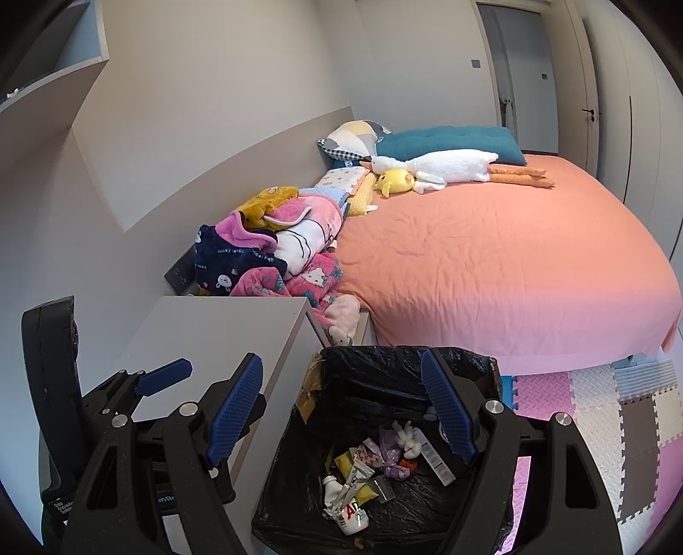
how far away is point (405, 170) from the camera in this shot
Approximately 52.4in

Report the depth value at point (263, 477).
Approximately 11.9in

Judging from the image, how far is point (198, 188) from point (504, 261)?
Approximately 42.4in

